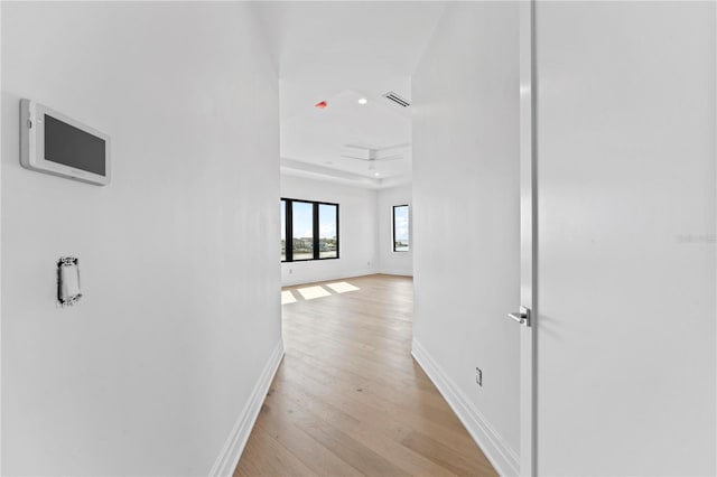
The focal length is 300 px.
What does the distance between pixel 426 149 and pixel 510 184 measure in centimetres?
128

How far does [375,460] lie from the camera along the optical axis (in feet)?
5.02

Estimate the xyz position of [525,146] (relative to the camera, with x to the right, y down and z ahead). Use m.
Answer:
(0.58, -0.32, 1.04)

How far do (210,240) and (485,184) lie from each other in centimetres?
141

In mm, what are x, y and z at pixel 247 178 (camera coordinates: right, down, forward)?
(-707, -380, 1919)

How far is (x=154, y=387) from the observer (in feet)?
3.02

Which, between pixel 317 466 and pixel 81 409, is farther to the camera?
pixel 317 466

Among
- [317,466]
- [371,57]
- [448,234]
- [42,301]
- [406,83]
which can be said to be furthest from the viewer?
[406,83]

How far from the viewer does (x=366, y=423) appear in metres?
1.82

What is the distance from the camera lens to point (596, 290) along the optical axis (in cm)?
76

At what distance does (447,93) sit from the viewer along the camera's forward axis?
2.12m

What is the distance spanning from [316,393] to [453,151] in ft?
6.38

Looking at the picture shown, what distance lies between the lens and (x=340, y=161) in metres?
6.59

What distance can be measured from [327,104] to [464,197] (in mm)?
2446

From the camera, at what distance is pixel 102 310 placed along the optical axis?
734 mm

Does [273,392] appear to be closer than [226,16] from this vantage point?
No

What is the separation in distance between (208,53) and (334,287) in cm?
585

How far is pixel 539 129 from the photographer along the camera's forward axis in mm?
977

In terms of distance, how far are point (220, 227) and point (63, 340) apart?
2.93 feet

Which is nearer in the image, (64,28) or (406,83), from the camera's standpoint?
(64,28)

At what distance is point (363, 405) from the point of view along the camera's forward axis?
201cm

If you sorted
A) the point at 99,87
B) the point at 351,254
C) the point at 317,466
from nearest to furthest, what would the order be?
the point at 99,87
the point at 317,466
the point at 351,254

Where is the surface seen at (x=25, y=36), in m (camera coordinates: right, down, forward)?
(-0.62, -0.37, 0.56)
